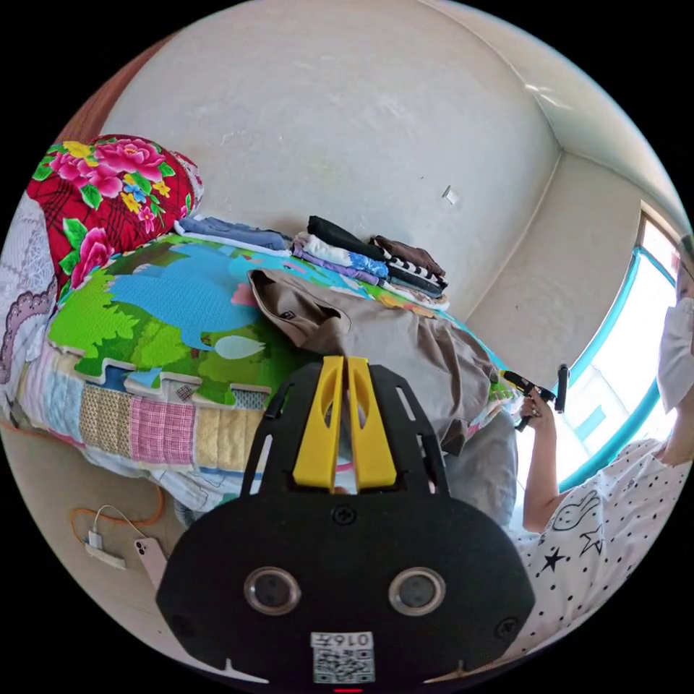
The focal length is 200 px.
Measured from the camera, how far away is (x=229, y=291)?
0.993 feet

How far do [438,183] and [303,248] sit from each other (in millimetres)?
935

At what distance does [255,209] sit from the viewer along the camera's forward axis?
0.72m

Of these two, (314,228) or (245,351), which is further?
(314,228)

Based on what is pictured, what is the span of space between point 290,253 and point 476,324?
1.76 m

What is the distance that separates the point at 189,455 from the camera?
147mm

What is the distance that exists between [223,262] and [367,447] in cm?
49.3

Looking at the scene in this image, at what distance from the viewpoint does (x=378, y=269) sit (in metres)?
0.75

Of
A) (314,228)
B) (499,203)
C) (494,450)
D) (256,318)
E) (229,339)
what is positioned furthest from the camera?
(499,203)

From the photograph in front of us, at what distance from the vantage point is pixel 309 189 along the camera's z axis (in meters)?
0.74

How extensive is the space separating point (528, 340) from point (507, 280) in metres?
0.59

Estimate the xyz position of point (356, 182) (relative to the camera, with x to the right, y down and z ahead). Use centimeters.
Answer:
(3.1, -82.4, 77.7)

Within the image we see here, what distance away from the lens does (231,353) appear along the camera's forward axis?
213 mm

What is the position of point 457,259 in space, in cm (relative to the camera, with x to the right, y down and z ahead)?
(78.5, -69.1, 127.4)

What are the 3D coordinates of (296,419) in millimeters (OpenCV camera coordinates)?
(-22, 27, 79)

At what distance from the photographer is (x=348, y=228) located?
0.94 metres

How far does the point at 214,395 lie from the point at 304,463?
0.508 feet

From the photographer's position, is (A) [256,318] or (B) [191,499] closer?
(B) [191,499]

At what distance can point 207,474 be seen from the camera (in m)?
0.16

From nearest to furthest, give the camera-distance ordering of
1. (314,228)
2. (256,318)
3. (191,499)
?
(191,499)
(256,318)
(314,228)

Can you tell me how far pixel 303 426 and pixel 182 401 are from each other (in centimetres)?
17.1

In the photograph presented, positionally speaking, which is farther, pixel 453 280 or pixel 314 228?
pixel 453 280

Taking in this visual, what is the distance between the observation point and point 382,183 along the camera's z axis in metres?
0.81
